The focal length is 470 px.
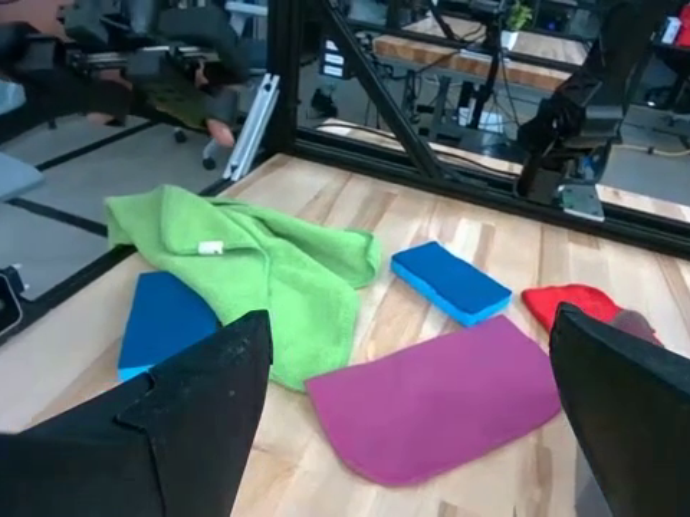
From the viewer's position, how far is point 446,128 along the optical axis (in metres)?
2.822

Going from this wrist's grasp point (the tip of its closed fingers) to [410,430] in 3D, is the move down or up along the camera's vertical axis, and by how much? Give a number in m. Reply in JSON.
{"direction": "down", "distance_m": 0.098}

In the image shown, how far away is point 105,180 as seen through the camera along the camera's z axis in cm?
222.0

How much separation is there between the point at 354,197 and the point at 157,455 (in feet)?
1.761

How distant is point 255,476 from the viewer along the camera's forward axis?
28.2 cm

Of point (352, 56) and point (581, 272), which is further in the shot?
point (352, 56)

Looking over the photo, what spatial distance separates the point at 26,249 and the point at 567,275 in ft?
6.158

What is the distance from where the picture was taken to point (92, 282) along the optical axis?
1.340 ft

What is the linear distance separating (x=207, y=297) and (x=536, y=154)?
413 millimetres

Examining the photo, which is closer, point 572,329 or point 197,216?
point 572,329

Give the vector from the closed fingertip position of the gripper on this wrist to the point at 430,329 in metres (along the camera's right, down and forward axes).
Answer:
(0.056, 0.043, 0.292)

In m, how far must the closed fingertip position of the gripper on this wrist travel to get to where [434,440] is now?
0.230

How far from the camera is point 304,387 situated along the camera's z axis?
33.2 cm

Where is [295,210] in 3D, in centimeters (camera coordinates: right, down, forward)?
(-5.6, -5.5, 54.4)

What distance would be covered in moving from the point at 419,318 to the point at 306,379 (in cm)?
12.5

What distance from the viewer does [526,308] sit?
439 millimetres

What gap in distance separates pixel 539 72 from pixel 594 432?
5.152ft

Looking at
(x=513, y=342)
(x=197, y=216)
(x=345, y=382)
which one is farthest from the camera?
(x=197, y=216)

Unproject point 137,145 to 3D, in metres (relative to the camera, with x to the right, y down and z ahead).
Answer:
(-1.104, -0.603, 2.564)

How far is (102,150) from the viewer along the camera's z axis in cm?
248.5

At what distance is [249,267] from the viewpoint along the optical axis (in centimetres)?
41.6

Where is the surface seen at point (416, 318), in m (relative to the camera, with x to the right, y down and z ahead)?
(0.063, 0.052, 0.412)

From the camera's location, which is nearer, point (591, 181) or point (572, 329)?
point (572, 329)

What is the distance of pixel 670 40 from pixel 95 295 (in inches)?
156.95

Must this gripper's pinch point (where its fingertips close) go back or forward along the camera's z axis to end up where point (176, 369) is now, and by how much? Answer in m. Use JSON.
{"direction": "back", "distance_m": 0.032}

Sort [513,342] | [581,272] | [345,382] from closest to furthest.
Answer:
[345,382] < [513,342] < [581,272]

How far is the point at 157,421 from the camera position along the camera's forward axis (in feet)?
0.205
